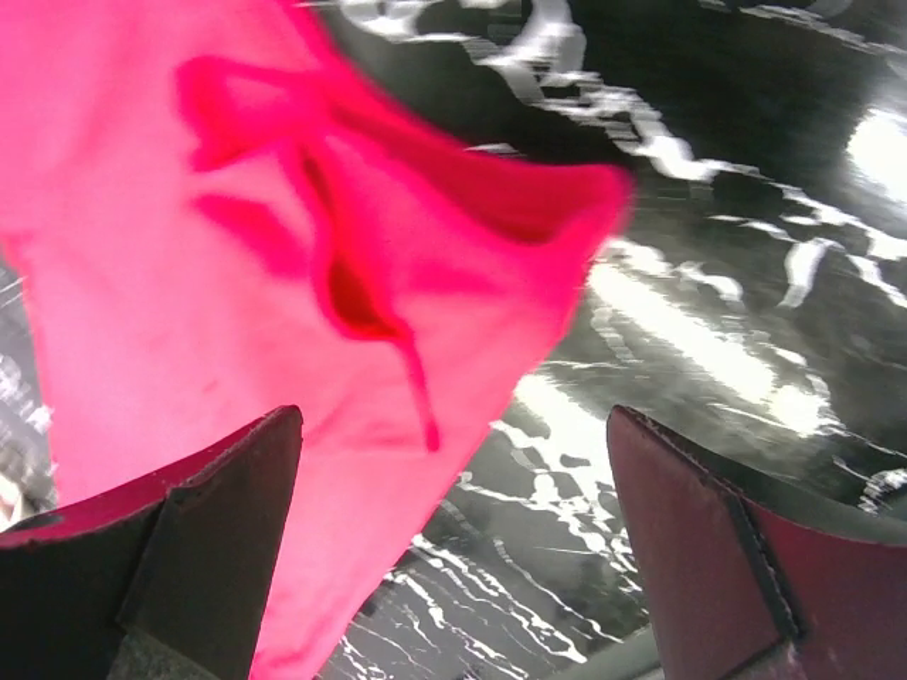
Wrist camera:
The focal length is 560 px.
The red cloth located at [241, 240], left or right of the fingertips, and how much, in mm?
Left by 101 mm
how far forward along the gripper's axis is the red cloth relative to the finger tips
Use mm.
About 128 mm
